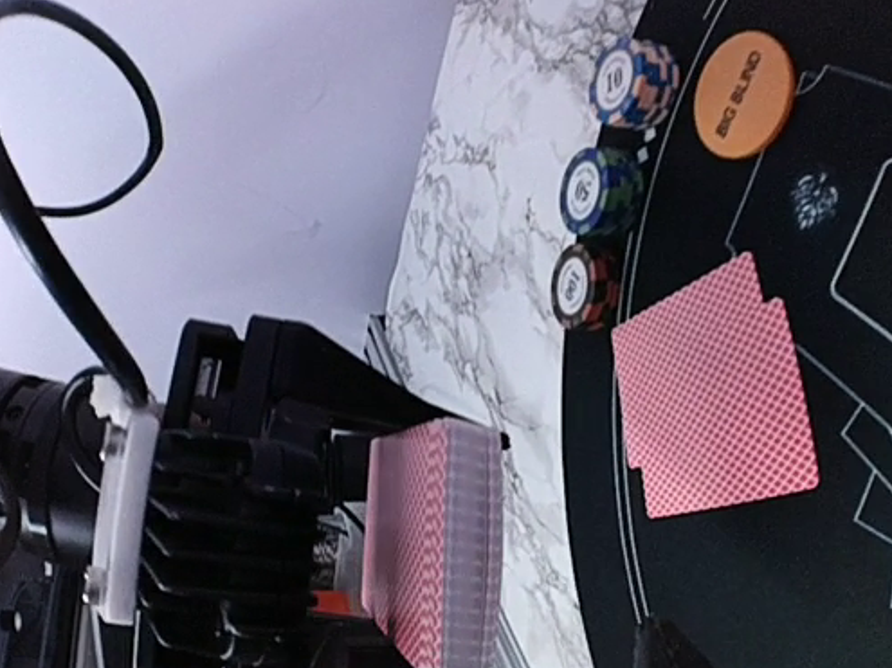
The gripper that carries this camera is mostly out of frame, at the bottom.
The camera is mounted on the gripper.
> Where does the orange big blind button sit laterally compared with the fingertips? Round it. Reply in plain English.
For the fingers to line up with the orange big blind button, the hand should shift 9 centimetres right.
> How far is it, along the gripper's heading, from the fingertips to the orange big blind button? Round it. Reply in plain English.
In the pointing direction, the distance still to close between the jaws and the orange big blind button is 16 centimetres.
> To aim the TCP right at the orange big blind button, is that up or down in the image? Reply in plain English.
For the jaws to point directly at the orange big blind button, the camera frame direction is up.
